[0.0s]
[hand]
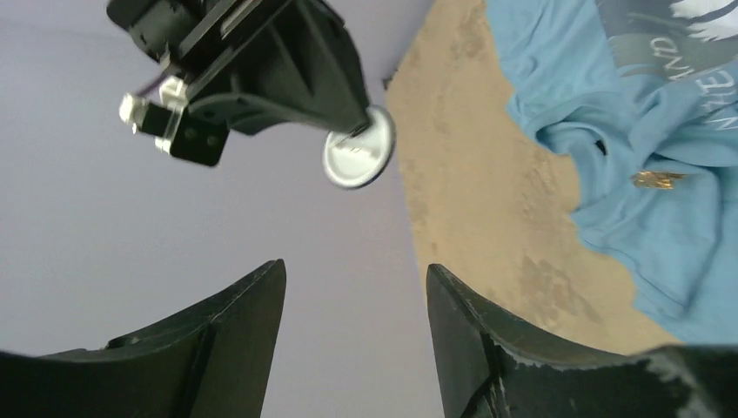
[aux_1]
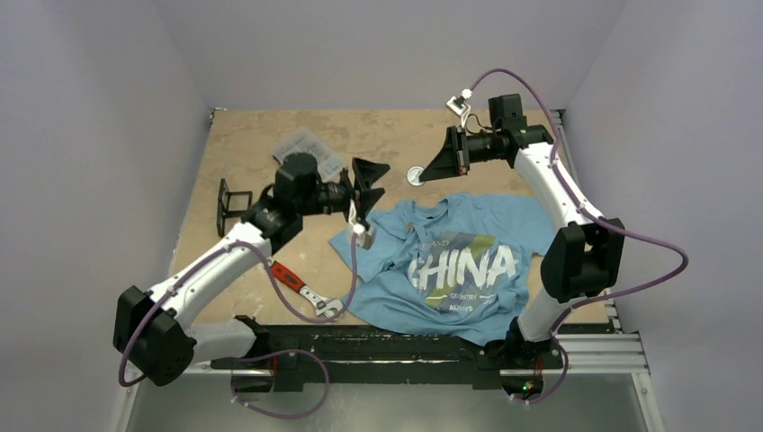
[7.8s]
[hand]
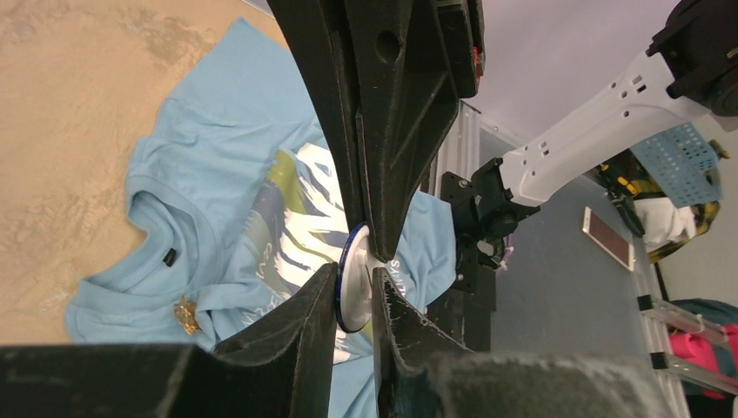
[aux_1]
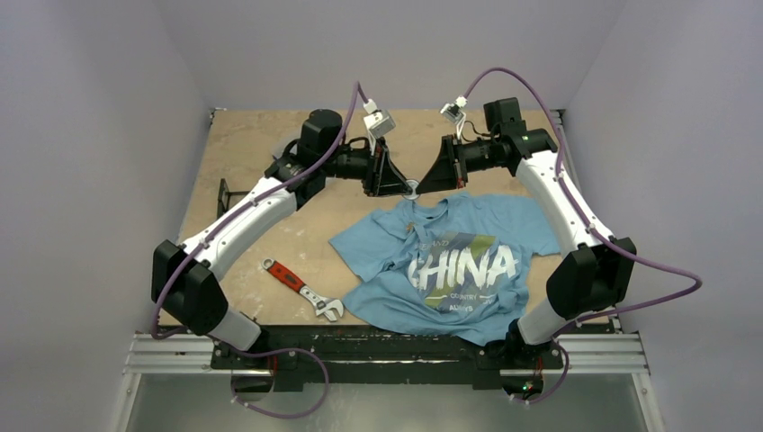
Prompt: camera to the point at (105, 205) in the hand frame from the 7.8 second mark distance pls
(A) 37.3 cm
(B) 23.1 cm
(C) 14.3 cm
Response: A

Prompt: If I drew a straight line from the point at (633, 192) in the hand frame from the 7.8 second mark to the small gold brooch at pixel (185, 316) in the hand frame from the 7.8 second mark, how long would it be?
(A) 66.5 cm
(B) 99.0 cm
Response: B

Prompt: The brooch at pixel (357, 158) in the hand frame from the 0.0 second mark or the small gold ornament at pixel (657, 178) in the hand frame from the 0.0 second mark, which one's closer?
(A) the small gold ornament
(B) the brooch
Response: B

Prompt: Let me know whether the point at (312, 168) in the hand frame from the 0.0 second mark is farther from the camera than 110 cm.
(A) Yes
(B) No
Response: B

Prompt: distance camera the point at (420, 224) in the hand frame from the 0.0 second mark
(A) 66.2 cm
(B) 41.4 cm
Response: A

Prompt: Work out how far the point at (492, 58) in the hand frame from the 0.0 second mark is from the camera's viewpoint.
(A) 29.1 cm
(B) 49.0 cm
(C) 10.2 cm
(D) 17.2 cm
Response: B

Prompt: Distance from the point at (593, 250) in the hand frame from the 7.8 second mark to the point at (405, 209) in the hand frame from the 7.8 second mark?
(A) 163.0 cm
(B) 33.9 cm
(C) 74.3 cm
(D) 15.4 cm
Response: C

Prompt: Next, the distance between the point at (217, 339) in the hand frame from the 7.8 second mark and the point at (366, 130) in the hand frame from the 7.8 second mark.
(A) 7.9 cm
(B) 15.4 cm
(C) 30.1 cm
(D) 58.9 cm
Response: C

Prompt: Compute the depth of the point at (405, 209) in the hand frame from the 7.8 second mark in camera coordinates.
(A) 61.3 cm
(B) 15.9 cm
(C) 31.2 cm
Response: B

